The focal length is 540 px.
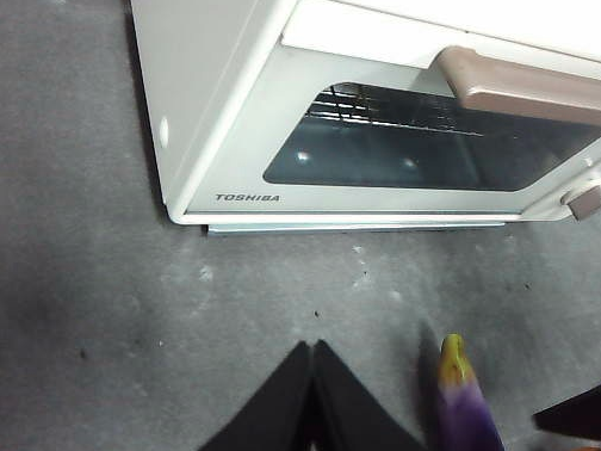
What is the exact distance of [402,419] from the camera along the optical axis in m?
0.353

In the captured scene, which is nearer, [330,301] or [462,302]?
[330,301]

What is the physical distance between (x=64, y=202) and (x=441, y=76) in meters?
0.228

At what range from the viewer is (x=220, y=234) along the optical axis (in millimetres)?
364

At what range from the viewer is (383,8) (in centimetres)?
20.3

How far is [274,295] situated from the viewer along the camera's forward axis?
1.179ft

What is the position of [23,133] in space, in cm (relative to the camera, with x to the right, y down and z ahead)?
(-17.1, -5.7, 34.1)

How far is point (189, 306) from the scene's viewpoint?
13.00 inches

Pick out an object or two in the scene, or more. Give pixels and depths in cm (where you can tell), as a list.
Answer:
- oven [400,140]
- eggplant [470,415]: 34.2 cm

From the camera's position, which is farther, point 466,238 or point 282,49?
point 466,238

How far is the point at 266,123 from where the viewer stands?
255 mm

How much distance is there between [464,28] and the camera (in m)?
0.222

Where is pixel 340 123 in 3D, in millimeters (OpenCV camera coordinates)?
(31, -78, 415)

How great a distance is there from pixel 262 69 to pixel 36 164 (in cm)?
18.6

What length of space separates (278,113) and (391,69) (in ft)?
0.179

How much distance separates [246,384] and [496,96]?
0.210m

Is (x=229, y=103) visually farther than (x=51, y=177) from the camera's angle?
No

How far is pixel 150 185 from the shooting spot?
361 millimetres
